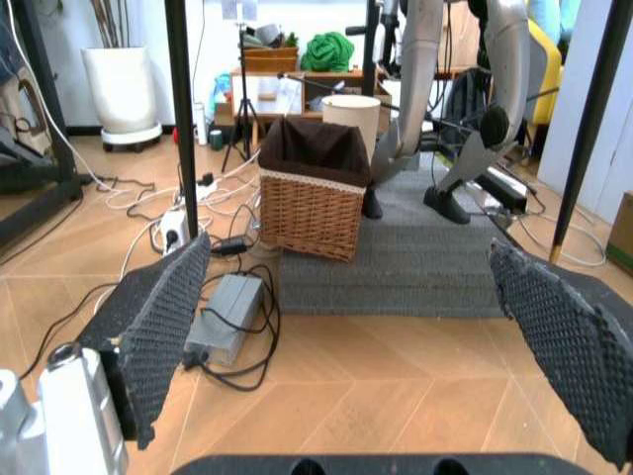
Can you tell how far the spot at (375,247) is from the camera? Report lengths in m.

1.030 m

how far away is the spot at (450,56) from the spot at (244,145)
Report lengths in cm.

146.2 cm

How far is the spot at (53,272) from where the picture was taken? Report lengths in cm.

112.9 cm

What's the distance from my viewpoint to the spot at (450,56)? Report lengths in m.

2.150 m

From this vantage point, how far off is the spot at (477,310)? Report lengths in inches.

37.7 in

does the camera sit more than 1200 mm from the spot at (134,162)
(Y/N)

Y

